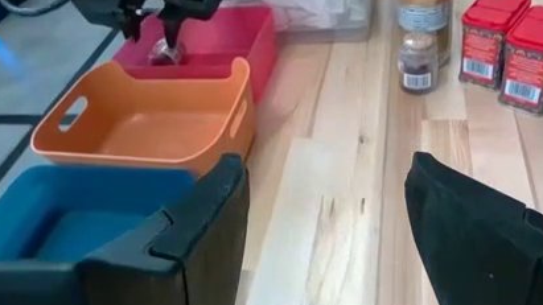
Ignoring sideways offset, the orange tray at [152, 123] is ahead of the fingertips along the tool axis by 38.1 centimetres.
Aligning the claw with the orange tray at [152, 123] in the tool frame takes 17.3 centimetres to the left and 14.6 centimetres down.
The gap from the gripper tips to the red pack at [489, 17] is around 37.5 centimetres.
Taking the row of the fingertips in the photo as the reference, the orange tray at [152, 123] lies above it.
